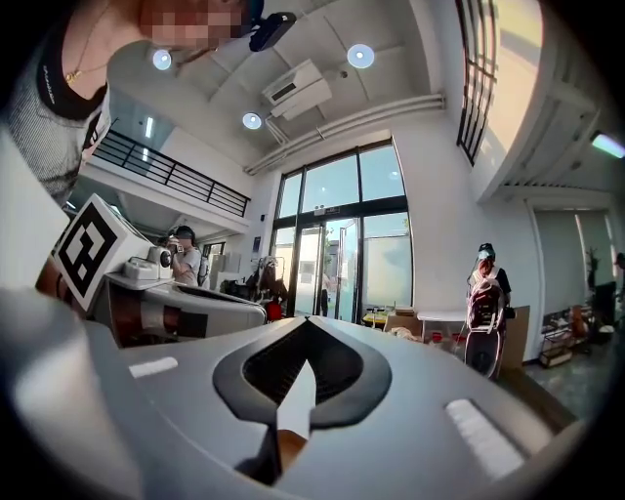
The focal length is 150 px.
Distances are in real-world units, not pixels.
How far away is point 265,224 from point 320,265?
194.9 centimetres

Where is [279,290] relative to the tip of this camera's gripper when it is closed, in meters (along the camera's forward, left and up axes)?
(2.870, 0.617, -0.893)

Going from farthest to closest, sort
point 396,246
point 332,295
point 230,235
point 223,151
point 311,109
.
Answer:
point 230,235 → point 223,151 → point 311,109 → point 332,295 → point 396,246

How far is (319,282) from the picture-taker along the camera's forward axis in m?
2.975

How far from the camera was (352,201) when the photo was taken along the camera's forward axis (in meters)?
2.964

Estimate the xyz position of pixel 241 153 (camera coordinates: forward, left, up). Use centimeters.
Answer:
(424.7, 228.4, 308.1)

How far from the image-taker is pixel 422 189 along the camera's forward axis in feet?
6.561

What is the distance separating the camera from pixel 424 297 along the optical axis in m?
1.705

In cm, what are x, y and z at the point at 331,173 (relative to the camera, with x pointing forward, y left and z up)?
(344.8, -54.6, 179.7)

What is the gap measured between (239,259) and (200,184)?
2.467 meters

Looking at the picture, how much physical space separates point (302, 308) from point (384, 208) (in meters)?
2.618

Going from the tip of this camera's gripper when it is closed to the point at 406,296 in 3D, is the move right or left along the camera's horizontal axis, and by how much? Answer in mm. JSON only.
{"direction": "right", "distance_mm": 1546}

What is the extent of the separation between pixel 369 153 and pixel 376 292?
2995 mm

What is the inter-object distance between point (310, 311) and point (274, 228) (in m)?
2.371

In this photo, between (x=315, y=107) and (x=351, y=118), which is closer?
(x=351, y=118)

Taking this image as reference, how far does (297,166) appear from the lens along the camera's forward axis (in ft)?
13.359

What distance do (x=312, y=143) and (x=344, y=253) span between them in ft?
9.652

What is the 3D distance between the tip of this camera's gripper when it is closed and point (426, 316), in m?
1.927

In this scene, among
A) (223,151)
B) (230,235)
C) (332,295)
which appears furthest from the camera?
(230,235)

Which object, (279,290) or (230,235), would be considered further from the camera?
(230,235)

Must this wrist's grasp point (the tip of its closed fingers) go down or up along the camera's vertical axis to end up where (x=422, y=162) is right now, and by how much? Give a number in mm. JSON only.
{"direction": "up", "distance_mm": 1523}

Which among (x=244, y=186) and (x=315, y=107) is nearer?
(x=315, y=107)

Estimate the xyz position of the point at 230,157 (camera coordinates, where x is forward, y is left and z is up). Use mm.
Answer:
(4111, 2591, 2889)

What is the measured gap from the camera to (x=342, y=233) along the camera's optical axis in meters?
2.971

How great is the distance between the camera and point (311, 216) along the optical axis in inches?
133.85

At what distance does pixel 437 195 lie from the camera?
184.3cm

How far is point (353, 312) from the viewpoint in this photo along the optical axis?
2457mm
